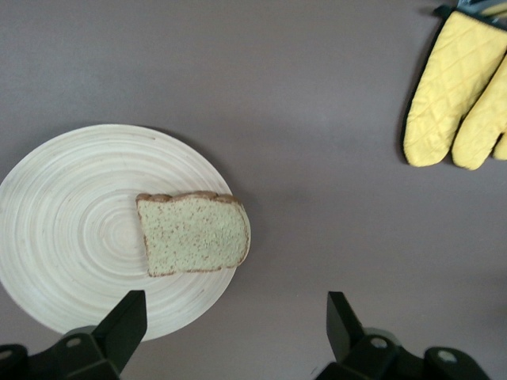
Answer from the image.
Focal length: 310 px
Edge to edge, the toast spans 144 millimeters.
The depth of the yellow oven mitts is 486 millimeters.
The distance from the plate at (64,237) to the yellow oven mitts at (459,94) is 622 millimeters.
